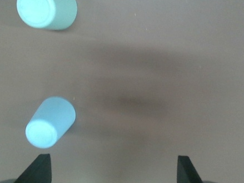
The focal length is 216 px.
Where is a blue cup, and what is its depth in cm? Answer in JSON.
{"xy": [51, 121], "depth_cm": 37.5}
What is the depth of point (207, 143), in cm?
45.6
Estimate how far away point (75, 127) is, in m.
0.455
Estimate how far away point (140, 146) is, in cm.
46.4
